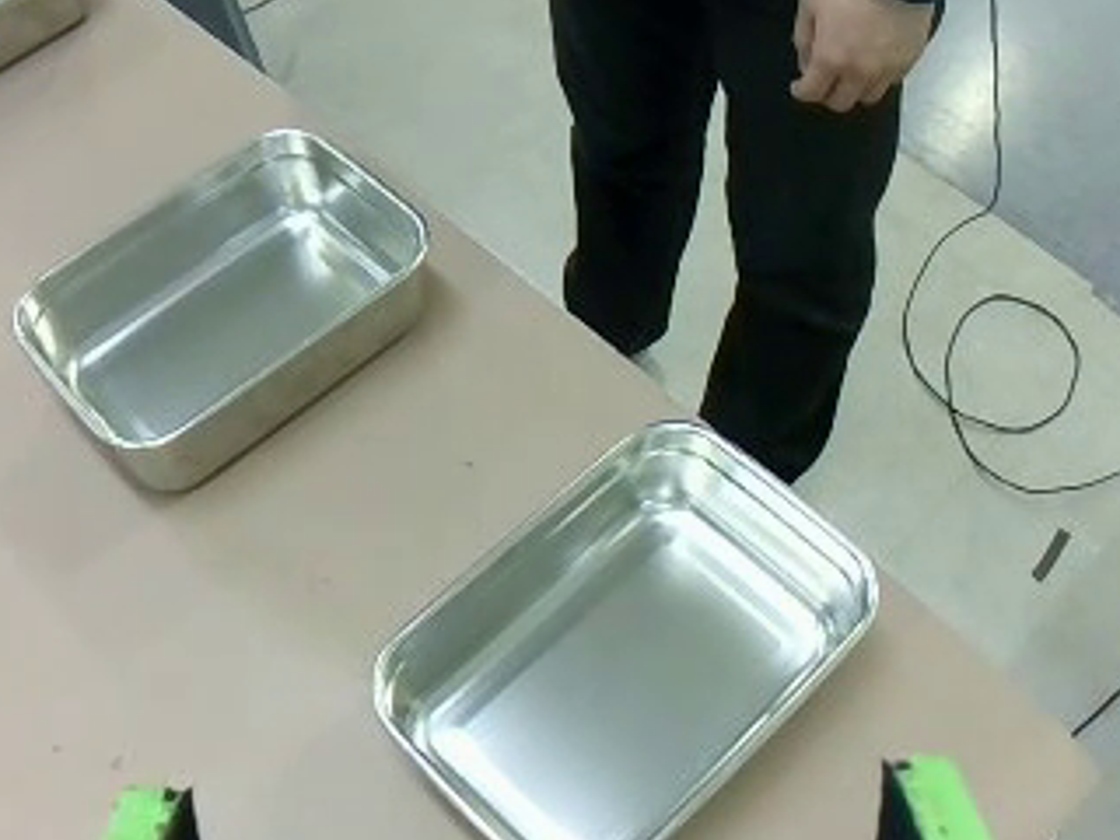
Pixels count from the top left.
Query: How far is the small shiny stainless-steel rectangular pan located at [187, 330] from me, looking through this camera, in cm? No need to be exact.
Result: The depth of the small shiny stainless-steel rectangular pan located at [187, 330] is 64 centimetres.
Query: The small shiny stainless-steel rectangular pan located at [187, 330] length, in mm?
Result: The longest side of the small shiny stainless-steel rectangular pan located at [187, 330] is approximately 191 millimetres.
